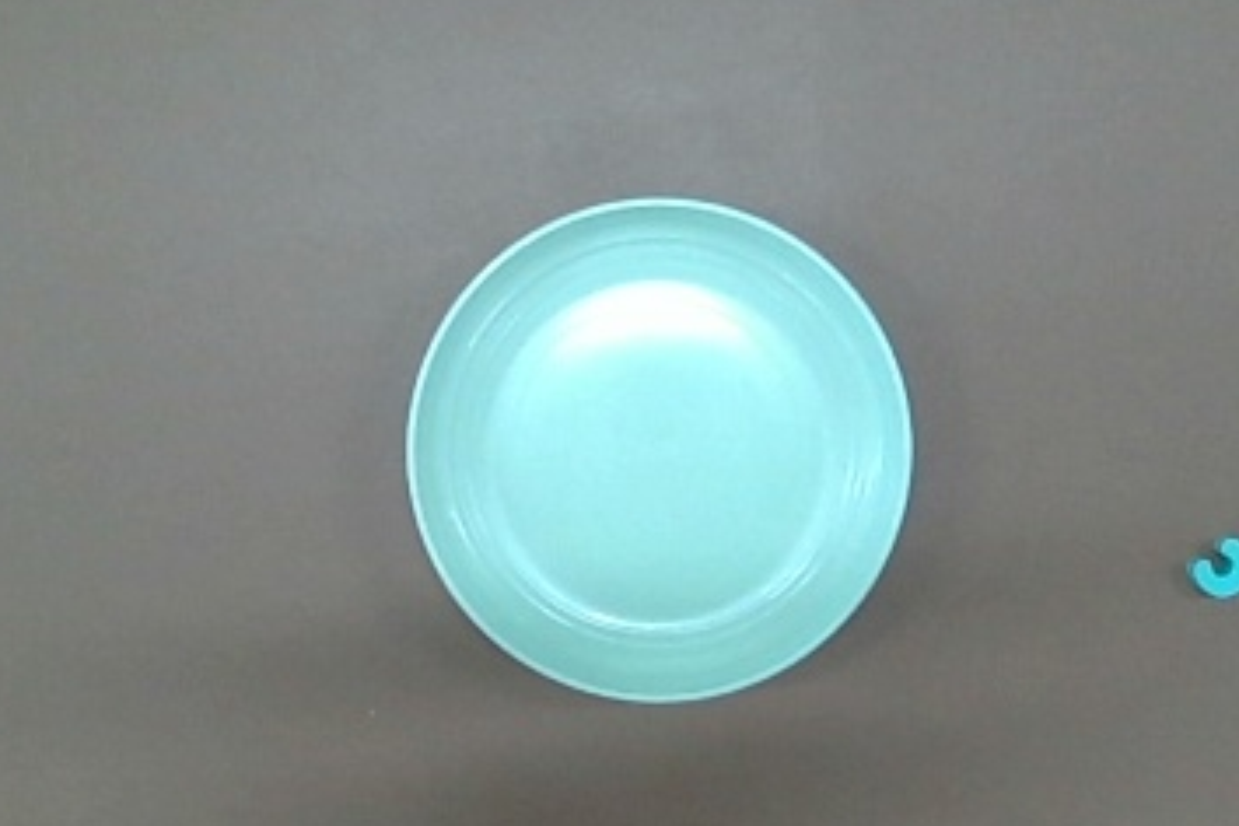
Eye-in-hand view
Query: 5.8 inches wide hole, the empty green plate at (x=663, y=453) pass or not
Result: no
